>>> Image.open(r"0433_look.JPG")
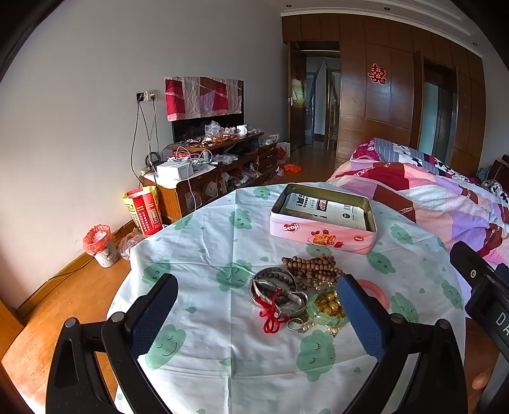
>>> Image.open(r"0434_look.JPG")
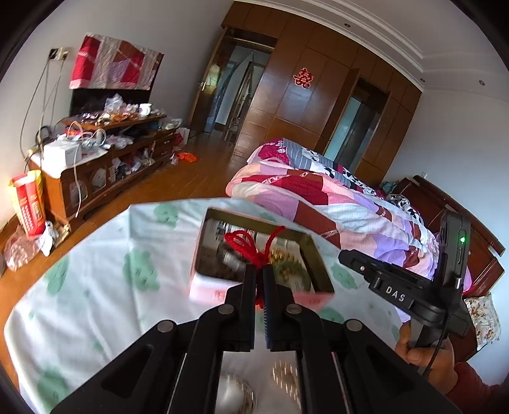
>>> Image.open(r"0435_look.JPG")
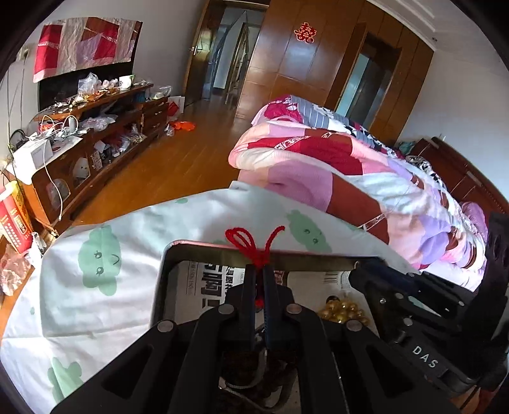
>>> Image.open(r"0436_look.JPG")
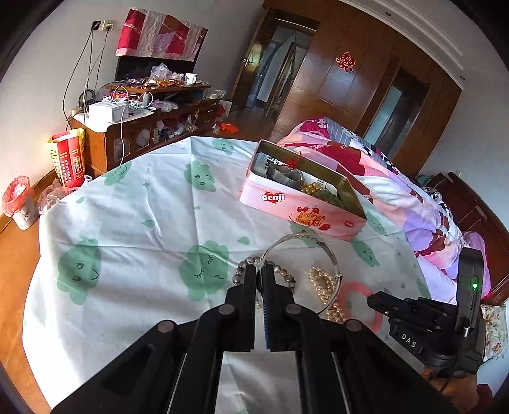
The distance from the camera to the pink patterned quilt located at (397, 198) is 64.6 centimetres.
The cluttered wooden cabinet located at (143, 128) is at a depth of 96.4 centimetres.
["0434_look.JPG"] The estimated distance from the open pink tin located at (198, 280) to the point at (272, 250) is 16.1 centimetres.
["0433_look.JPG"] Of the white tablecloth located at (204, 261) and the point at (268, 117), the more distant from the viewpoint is the point at (268, 117).
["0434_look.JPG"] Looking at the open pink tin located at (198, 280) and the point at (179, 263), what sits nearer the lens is the open pink tin located at (198, 280).
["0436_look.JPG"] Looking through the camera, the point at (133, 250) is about 14.8 centimetres away.
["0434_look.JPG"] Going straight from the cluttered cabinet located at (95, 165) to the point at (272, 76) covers 264.6 centimetres.
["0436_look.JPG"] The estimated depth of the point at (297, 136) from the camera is 102.5 centimetres.
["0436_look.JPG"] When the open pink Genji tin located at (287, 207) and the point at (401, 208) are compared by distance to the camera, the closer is the open pink Genji tin located at (287, 207).
